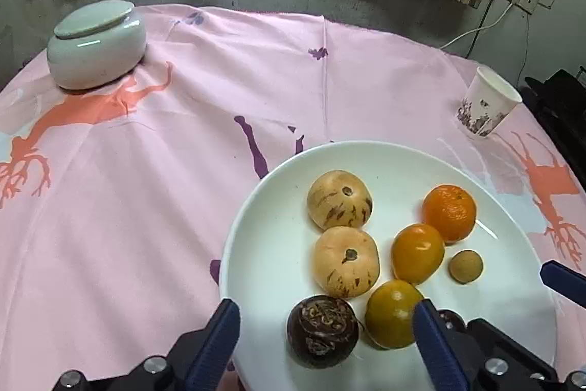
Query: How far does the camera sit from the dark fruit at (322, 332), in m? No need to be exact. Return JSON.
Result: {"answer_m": 0.16}
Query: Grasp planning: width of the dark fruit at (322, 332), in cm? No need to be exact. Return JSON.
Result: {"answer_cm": 4}
